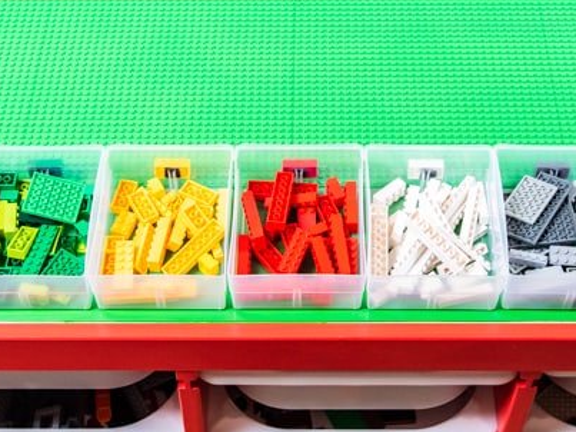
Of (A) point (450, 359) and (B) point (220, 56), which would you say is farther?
(B) point (220, 56)

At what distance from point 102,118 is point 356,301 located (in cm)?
47

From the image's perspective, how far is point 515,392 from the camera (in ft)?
4.63

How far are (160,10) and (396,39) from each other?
0.37 metres

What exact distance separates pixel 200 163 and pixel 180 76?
0.18 m

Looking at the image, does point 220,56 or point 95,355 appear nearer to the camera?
point 95,355

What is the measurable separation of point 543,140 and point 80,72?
68 centimetres

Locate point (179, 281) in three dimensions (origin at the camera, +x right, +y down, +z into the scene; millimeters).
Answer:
(-132, 80, 1307)

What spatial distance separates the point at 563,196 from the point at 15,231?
0.73 m

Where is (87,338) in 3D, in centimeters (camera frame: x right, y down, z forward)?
(-24, 15, 132)

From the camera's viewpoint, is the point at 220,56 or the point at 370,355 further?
the point at 220,56

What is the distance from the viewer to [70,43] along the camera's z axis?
1.62m

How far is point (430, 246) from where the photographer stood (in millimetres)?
1358

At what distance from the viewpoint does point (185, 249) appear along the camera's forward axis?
4.52ft

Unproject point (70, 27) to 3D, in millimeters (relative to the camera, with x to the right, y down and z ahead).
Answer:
(-329, -286, 1639)

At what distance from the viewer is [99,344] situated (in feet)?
4.35

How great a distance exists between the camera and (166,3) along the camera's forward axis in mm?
1666

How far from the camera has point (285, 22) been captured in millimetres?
1634

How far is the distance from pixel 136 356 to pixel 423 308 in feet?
1.21

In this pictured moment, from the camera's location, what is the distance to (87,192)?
1457 mm

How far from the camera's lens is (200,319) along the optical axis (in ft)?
4.36
